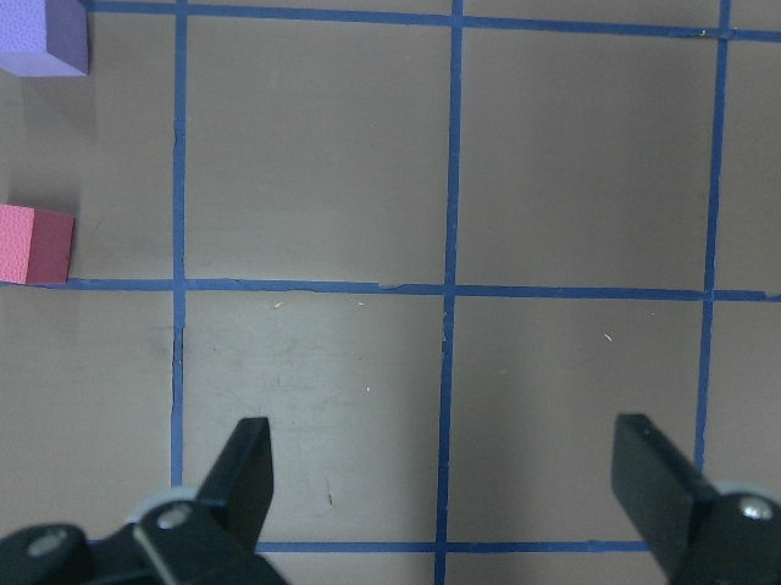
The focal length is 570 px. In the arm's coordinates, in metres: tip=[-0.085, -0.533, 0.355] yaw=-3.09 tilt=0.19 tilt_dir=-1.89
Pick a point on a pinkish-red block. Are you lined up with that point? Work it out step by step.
Pinkish-red block: pixel (37, 237)
Spot straight below the gripper: (395, 323)
Gap right in the picture: about -0.282 m
Gap up in the picture: about 0.078 m
Picture right, in the arm's axes = (cos(yaw), sin(yaw)) = (cos(-3.09), sin(-3.09)) = (-0.999, -0.052)
Picture up, in the arm's axes = (-sin(yaw), cos(yaw)) = (0.052, -0.999)
Move = gap right * picture right + gap up * picture up = -0.282 * (-0.999, -0.052) + 0.078 * (0.052, -0.999) = (0.286, -0.063) m
Target = tip + move = (-0.085, -0.533) + (0.286, -0.063) = (0.201, -0.596) m
Length of the move = sqrt(0.286^2 + (-0.063)^2) = 0.293 m
Lined up (within 0.02 m)? 0.293 >= 0.02, so no
